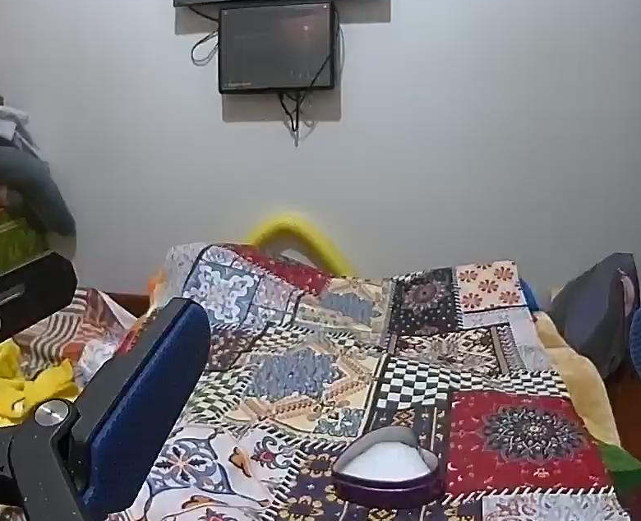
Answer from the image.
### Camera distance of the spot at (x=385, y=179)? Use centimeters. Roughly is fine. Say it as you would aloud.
one hundred seventy centimetres

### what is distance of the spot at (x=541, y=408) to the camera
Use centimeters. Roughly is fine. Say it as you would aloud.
fifty-four centimetres

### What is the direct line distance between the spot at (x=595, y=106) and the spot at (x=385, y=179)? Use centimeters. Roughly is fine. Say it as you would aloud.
seventy-nine centimetres

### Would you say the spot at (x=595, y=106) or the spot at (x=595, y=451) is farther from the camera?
the spot at (x=595, y=106)

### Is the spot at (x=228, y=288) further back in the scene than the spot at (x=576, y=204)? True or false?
false

